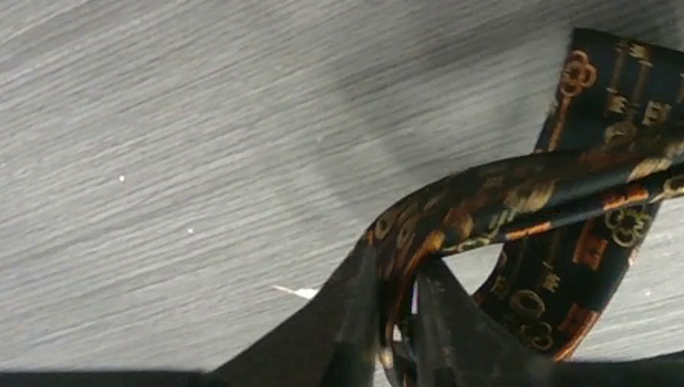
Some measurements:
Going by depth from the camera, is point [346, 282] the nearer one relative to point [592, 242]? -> Yes.
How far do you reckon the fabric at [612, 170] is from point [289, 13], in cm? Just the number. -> 9.1
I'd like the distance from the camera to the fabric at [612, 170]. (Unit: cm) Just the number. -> 13.5
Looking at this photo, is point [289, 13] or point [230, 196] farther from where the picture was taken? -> point [230, 196]
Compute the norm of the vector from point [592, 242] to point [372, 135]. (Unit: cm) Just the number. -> 7.7
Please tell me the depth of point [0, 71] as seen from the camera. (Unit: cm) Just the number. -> 19.5
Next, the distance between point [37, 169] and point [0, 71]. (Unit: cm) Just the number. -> 3.8
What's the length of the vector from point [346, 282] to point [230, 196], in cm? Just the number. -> 11.6
